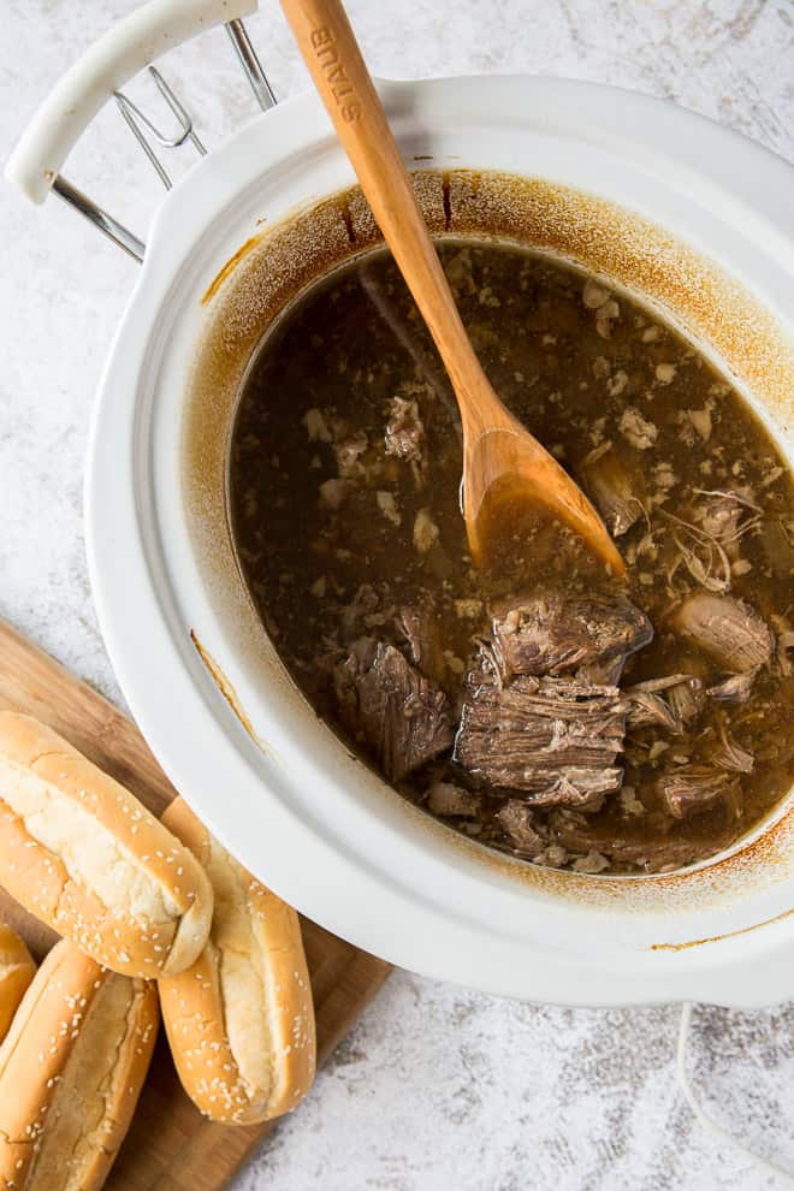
### Jaw opening for the chunk of beef seen at (541, 738), in centimeters? Digits only.
6.5

### Guess how far the chunk of beef seen at (541, 738) is from the lens. (in centimeters) Digits only.
63.0

